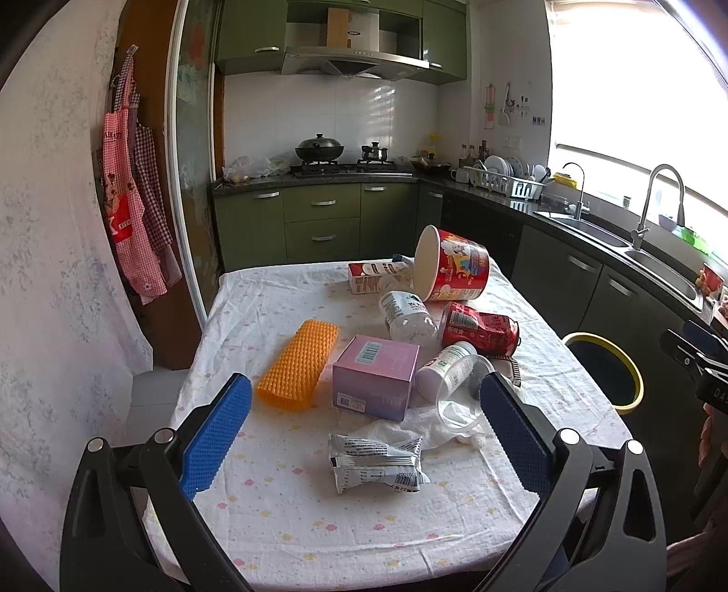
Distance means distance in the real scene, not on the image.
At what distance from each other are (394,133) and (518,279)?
5.123ft

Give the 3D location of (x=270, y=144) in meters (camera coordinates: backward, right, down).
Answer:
(-1.701, -0.646, -1.108)

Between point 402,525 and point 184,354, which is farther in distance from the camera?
point 184,354

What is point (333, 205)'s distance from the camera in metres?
1.59

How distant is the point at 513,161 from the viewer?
1.42 m

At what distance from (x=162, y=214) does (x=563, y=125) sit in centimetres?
207.5

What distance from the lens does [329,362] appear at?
14.21 inches

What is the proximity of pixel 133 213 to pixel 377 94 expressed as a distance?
1.88m

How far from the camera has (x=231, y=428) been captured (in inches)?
3.49

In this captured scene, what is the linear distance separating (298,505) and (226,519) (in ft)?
0.23

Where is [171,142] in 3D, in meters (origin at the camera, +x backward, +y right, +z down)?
(-0.687, -0.656, -0.544)

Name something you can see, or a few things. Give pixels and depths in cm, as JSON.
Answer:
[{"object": "pink box", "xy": [375, 376], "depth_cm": 25.6}, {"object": "silver wrapper", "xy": [375, 462], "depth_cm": 21.0}]

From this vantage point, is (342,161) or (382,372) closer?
(382,372)

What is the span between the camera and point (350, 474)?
20.6 centimetres

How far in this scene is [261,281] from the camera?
1.705 ft

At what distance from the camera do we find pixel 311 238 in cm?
164.0

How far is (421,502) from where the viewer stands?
0.20 meters

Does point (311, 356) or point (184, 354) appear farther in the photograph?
point (184, 354)
